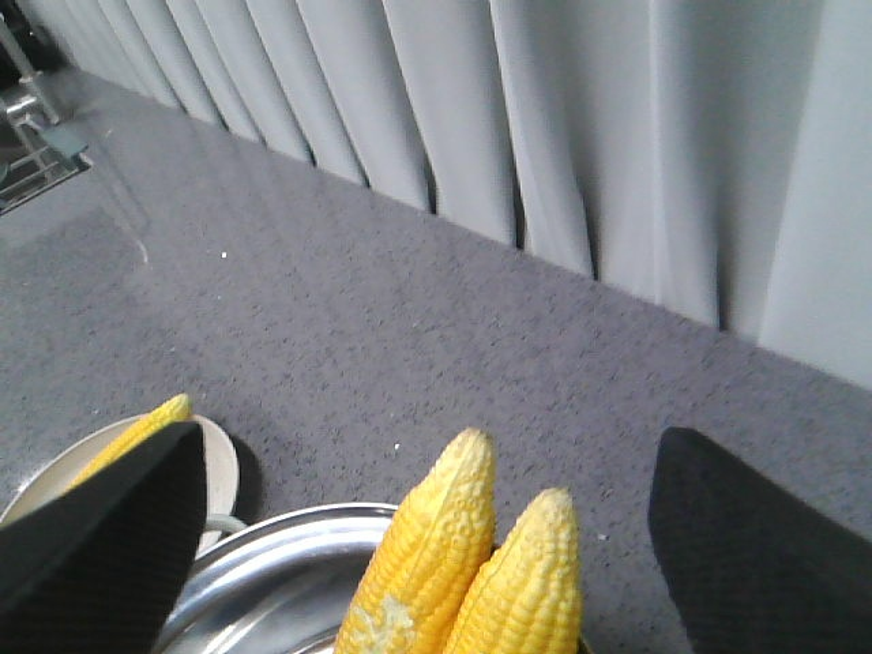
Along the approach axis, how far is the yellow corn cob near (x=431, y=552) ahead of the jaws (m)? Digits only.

0.094

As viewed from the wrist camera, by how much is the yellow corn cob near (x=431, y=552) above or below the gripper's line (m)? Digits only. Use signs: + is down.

0.101

